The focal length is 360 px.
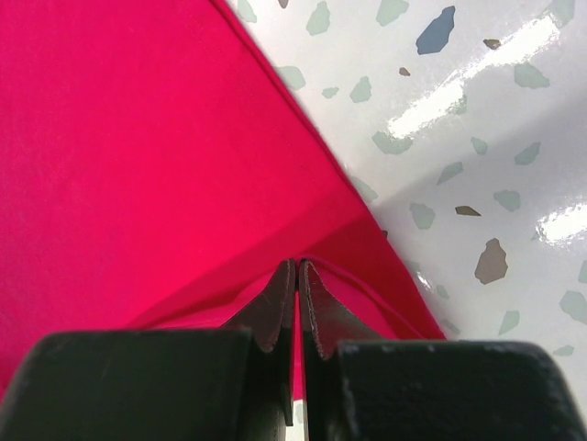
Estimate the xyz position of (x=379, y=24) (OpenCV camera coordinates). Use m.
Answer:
(0.034, -0.088, 0.156)

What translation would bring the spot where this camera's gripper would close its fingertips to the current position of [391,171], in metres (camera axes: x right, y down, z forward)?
(0.045, -0.044, 0.024)

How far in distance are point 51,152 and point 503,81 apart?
316mm

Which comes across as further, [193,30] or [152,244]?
[152,244]

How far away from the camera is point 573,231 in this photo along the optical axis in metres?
0.147

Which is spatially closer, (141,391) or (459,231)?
(141,391)

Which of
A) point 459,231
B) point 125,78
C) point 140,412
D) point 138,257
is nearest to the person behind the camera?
point 140,412

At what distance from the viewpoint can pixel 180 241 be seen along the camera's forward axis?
25.2 cm

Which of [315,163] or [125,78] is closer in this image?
[315,163]

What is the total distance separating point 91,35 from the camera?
23.2cm

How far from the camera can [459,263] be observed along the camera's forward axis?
17.2 centimetres

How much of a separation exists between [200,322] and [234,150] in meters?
0.136

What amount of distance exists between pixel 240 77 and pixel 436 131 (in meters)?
0.106

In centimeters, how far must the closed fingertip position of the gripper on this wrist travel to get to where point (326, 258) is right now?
5.7

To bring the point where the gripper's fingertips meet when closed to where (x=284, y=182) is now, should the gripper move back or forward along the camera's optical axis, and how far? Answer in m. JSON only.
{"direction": "forward", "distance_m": 0.051}

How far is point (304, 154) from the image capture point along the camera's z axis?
0.191 meters

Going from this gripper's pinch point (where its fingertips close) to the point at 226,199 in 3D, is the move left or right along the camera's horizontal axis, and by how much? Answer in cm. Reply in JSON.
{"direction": "left", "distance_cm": 4.5}

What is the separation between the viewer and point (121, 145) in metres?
0.250

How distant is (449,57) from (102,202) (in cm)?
25.7

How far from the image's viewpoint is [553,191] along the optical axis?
0.146m

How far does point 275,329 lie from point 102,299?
11.68 inches

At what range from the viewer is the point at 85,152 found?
0.269m

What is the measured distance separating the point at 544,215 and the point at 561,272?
0.027 metres

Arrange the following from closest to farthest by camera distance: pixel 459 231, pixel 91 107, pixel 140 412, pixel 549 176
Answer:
pixel 140 412 → pixel 549 176 → pixel 459 231 → pixel 91 107

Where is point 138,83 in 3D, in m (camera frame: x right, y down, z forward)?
(-0.103, -0.090, 0.227)

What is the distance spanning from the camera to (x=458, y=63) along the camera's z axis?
0.148 m

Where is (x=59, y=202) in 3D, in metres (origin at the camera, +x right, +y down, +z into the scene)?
(-0.205, -0.020, 0.303)
